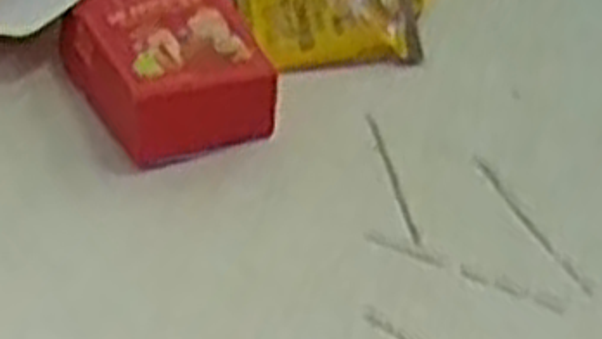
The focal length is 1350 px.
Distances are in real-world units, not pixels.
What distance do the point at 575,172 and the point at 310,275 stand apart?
13.4 centimetres

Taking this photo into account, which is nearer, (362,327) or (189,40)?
(362,327)

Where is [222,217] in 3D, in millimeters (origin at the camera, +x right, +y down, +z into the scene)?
(-34, 21, 588)

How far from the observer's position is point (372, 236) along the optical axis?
0.584 metres

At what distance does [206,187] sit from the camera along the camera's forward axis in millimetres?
607

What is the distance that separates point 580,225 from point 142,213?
0.617 ft

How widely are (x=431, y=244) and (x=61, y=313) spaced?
0.518 feet

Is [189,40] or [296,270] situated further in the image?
[189,40]

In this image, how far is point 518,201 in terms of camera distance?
596 millimetres

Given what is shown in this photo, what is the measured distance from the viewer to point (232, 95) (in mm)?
622

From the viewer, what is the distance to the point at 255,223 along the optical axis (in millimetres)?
585

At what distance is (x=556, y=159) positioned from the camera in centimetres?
61.3

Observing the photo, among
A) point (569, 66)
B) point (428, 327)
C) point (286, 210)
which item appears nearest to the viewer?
point (428, 327)

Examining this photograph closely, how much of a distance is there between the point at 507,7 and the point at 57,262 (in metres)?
0.297

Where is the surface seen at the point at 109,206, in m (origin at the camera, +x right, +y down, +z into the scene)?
(-0.083, 0.016, 0.584)

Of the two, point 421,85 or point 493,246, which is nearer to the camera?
point 493,246

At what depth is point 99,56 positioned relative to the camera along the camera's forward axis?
63.8 cm

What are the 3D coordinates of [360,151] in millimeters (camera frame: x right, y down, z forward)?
(28, -8, 627)

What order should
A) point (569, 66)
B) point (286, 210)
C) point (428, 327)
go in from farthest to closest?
point (569, 66) → point (286, 210) → point (428, 327)

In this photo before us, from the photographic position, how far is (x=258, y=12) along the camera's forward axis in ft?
2.328

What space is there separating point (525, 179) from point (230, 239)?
13.4 centimetres

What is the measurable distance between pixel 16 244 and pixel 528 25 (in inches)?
11.45

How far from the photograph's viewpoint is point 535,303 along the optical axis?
54.6cm
